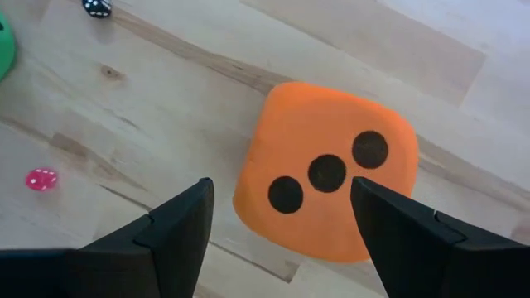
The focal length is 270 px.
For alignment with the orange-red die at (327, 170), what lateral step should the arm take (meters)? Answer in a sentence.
The off-center distance of the orange-red die at (327, 170) from the gripper centerline is 0.018 meters right.
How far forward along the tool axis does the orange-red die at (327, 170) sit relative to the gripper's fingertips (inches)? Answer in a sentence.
The approach depth from the fingertips to the orange-red die at (327, 170) is about 0.7 inches.
